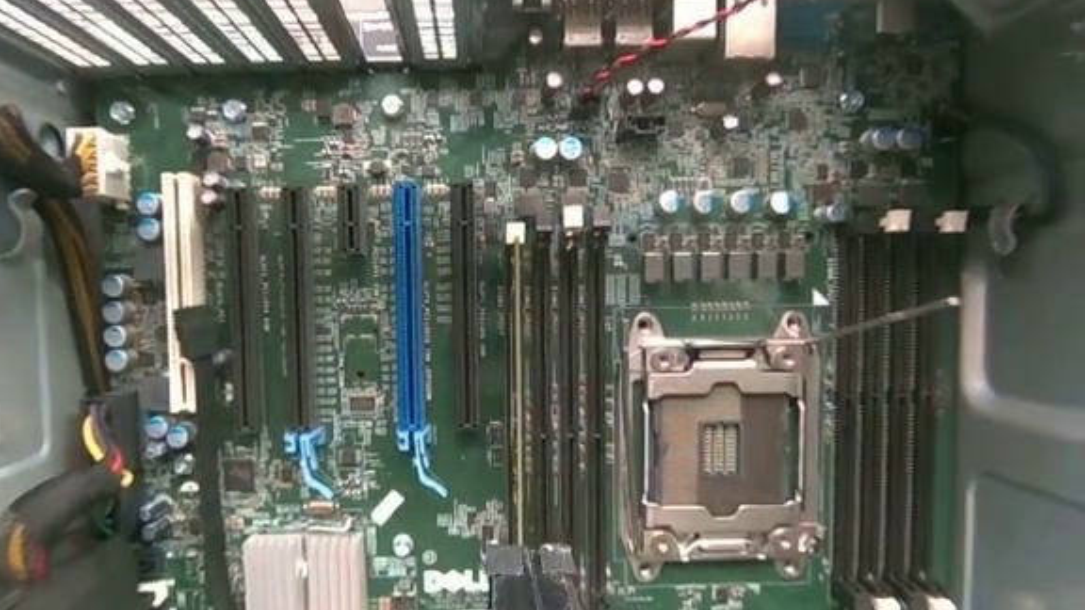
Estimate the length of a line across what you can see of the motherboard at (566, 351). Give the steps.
Real size ≈ 31.8 cm
Opposite edges: (109, 350), (953, 352)
Size in the image = √((953 - 109)² + (352 - 350)²) = 844 px
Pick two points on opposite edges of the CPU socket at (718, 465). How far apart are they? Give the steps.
Real size ≈ 8.4 cm
Opposite edges: (718, 339), (718, 560)
Size in the image = 560 - 339 = 221 px
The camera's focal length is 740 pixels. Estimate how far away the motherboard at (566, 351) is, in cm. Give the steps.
Distance = focal length × real size / size in the image = 740 × 31.8 / 844 = 27.9 cm
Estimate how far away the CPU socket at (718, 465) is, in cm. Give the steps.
Distance = focal length × real size / size in the image = 740 × 8.4 / 221 = 28.1 cm
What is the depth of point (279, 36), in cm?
23.7
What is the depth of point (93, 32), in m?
0.228
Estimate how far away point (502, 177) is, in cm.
27.7
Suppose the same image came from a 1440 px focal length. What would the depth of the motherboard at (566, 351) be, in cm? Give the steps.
Distance = focal length × real size / size in the image = 1440 × 31.8 / 844 = 54.3 cm
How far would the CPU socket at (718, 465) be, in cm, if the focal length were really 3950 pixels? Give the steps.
Distance = focal length × real size / size in the image = 3950 × 8.4 / 221 = 150.1 cm
